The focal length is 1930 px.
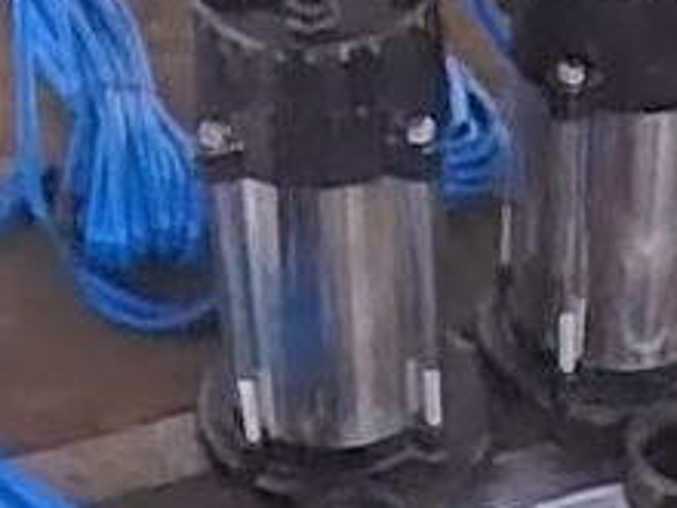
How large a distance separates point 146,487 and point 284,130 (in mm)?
216

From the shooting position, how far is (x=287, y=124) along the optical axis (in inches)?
26.44

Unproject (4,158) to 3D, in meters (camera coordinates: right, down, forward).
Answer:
(-0.166, -0.048, 0.957)

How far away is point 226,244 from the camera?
2.345 feet

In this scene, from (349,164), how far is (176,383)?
0.20m

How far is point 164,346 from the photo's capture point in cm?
86.2

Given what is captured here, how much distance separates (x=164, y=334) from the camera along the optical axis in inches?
35.07

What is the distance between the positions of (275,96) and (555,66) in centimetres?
10.8

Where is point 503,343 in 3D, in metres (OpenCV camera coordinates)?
(0.072, 0.039, 0.843)

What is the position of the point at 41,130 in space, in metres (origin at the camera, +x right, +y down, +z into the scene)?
(-0.148, -0.061, 0.960)

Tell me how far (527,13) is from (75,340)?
0.28 m

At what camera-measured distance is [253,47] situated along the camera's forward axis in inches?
26.09

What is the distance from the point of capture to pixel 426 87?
0.68 m

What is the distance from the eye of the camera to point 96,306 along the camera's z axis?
0.87m

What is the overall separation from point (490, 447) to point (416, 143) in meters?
0.18

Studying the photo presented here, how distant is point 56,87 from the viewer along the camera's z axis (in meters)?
0.96

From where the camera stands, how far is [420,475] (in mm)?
787

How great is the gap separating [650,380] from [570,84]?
6.38 inches
